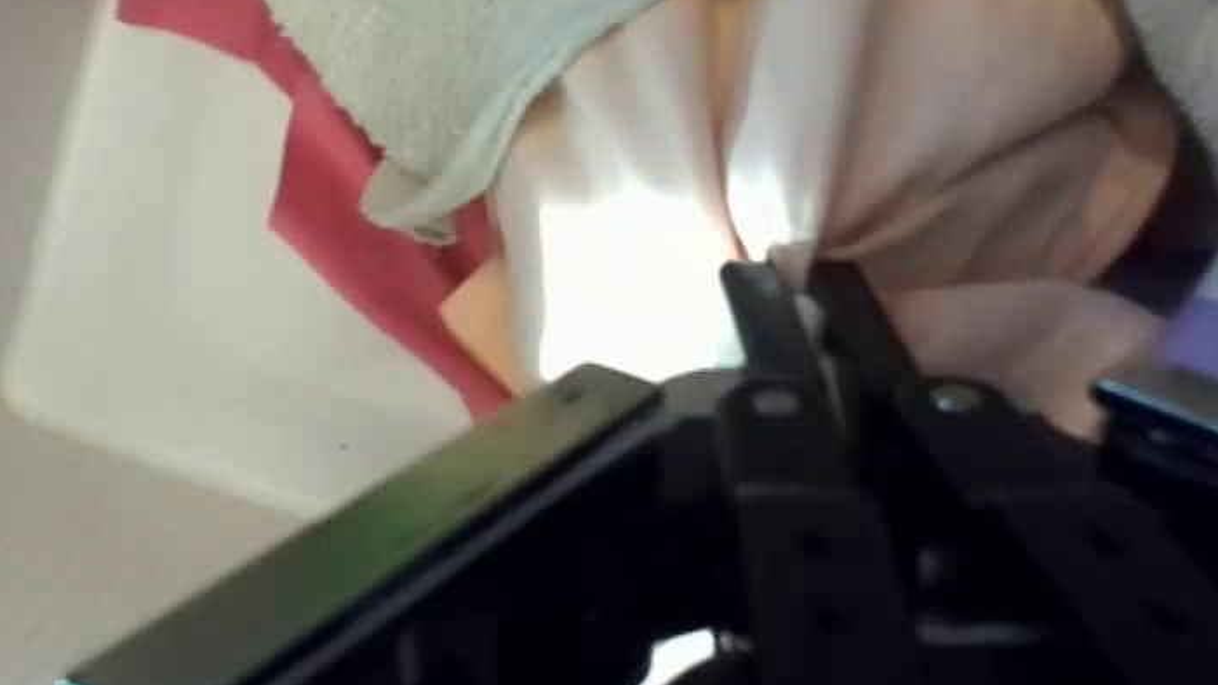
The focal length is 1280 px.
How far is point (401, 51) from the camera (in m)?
0.237
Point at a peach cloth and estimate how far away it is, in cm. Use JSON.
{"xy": [879, 106], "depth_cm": 17.5}
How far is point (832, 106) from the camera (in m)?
0.172
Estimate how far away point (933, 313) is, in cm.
17.1
